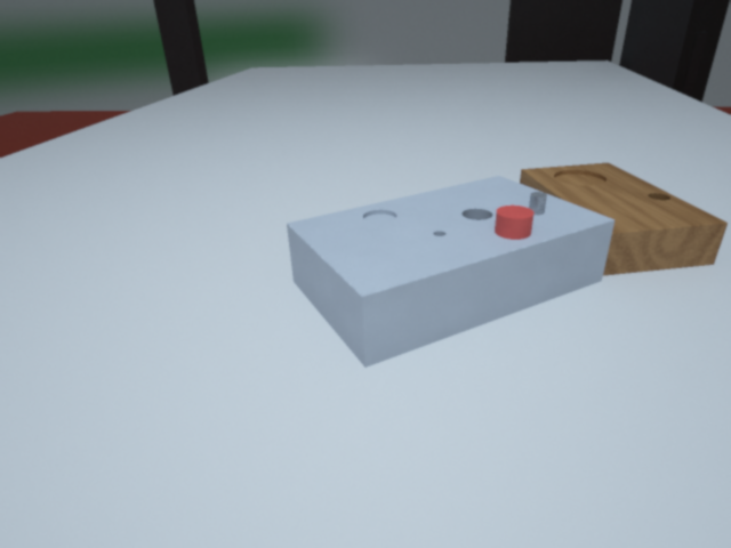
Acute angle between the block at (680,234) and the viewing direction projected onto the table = 7°
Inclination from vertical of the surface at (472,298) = 0°
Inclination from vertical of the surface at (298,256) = 0°
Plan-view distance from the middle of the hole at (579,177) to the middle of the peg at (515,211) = 17 cm
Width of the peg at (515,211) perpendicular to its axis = 2 cm
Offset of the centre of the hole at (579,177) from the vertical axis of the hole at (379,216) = 21 cm
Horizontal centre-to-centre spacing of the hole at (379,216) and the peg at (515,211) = 9 cm
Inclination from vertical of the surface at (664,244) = 0°
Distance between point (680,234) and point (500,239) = 14 cm
